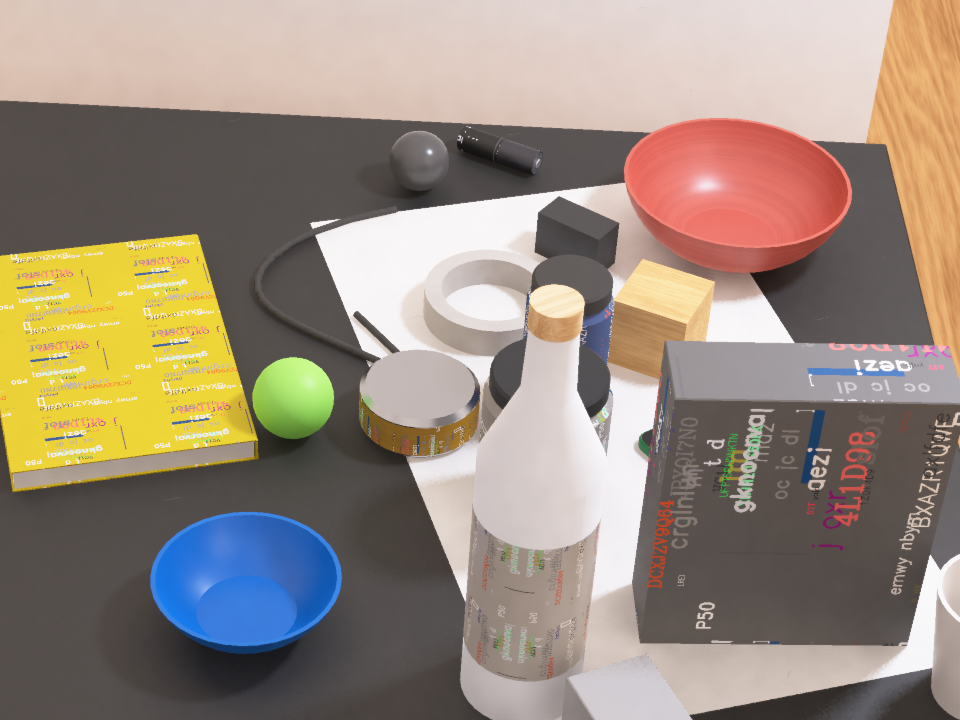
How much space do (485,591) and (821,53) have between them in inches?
33.27

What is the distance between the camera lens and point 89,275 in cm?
169.8

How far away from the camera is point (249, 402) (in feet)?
5.322

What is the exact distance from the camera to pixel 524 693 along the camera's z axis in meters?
1.378

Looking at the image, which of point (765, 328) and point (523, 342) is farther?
point (765, 328)

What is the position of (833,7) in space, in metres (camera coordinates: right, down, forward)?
(0.310, -0.309, 1.987)

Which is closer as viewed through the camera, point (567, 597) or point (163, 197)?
point (567, 597)

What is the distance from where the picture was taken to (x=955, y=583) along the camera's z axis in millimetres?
1417

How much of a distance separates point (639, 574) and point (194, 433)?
12.95 inches

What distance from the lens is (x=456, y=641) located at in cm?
145.0

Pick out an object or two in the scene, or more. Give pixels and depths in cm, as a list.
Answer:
- book [116,365]: 161.8 cm
- box [793,492]: 137.8 cm

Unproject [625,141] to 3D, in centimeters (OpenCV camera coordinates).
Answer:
(12.3, -18.4, 191.3)

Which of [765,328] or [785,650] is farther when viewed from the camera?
[765,328]

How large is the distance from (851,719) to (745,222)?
52.7 centimetres

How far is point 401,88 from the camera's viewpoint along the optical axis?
2.041 meters

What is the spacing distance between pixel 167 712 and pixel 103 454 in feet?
0.740

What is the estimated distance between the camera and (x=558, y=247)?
1764 mm

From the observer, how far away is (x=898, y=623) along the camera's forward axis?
145.4 centimetres
